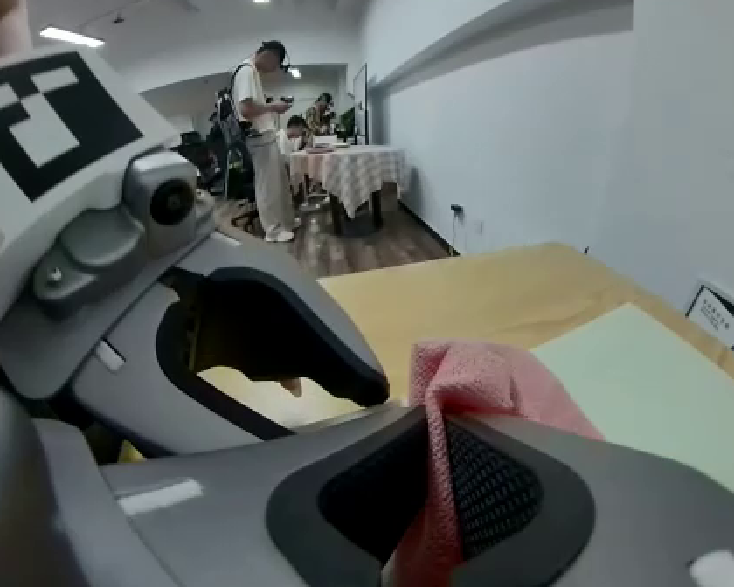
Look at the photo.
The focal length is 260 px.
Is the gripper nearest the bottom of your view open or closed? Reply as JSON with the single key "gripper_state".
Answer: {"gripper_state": "closed"}
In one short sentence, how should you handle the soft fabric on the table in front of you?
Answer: Keep a gentle but firm grip on it and move slowly so it doesn't slip or snag.
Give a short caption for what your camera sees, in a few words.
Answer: Gripper holding a pink cloth at a wooden table
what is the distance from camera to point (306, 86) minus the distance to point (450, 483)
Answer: Estimated 406.4 cm.
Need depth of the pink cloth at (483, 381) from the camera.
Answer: That's 10.1 cm.
